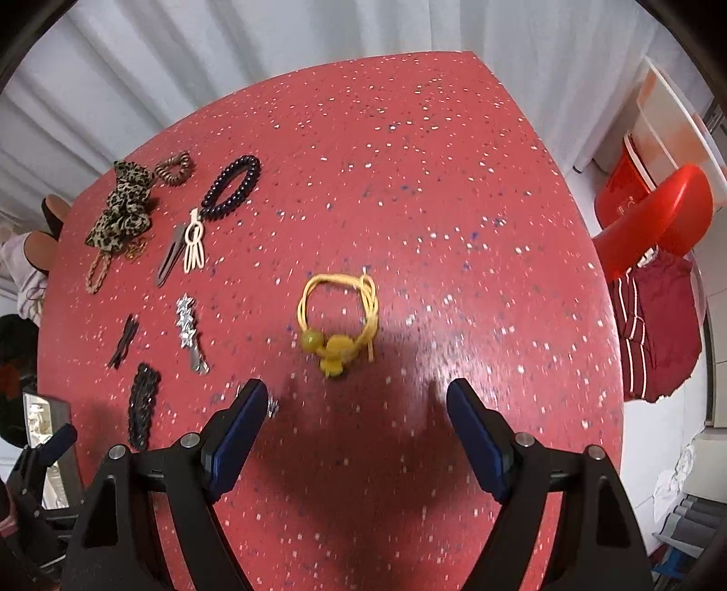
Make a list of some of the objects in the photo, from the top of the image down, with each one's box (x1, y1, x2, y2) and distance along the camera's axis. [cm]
1. brown coil hair tie: [154, 150, 194, 186]; 21.2 cm
2. black braided hair clip: [199, 155, 261, 221]; 19.8 cm
3. gray hair clip: [155, 225, 186, 287]; 19.6 cm
4. yellow hair tie: [297, 273, 378, 377]; 15.0 cm
5. silver star hair clip: [176, 293, 209, 375]; 17.4 cm

